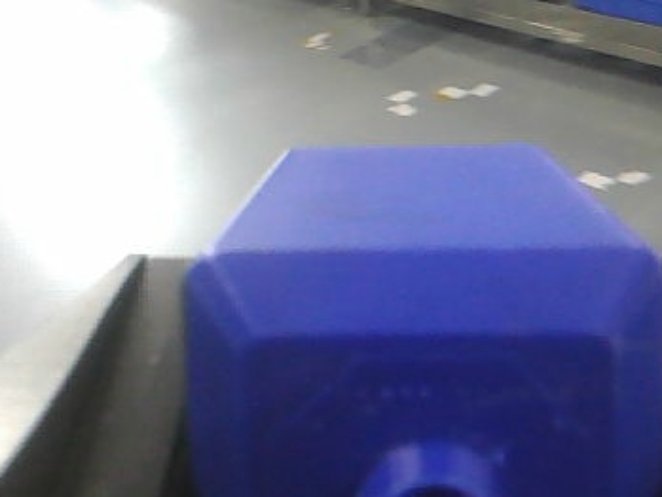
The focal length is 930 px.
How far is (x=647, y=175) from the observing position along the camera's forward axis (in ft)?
6.46

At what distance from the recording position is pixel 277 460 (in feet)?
0.26

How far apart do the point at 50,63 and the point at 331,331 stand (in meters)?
3.09

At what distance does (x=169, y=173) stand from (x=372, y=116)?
524 millimetres

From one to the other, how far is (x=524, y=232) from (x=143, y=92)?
107.28 inches

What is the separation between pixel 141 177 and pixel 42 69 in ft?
2.90

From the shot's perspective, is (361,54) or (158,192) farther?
(361,54)

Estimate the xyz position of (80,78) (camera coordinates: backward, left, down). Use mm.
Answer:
(-2862, 750, -512)

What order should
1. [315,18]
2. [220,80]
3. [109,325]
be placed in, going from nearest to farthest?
[109,325]
[220,80]
[315,18]

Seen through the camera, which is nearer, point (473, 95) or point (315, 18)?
point (473, 95)

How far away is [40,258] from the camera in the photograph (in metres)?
2.05

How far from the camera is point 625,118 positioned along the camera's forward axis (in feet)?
7.17

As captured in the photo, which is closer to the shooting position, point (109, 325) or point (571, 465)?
point (571, 465)

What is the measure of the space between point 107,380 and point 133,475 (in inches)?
0.48

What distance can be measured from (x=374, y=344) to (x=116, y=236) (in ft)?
6.76

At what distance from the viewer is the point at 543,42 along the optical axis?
8.571ft

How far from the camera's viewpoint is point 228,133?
2418 millimetres

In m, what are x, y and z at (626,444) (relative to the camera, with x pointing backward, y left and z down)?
(-0.079, -0.025, 0.016)

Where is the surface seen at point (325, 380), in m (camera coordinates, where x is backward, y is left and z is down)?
(-0.078, 0.000, 0.010)

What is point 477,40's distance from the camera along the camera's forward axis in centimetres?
268.7

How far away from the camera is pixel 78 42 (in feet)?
10.22

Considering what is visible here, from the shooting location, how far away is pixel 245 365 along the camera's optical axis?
7.7 centimetres

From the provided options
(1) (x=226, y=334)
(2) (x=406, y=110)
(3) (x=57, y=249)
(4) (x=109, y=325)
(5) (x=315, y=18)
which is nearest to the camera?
(1) (x=226, y=334)
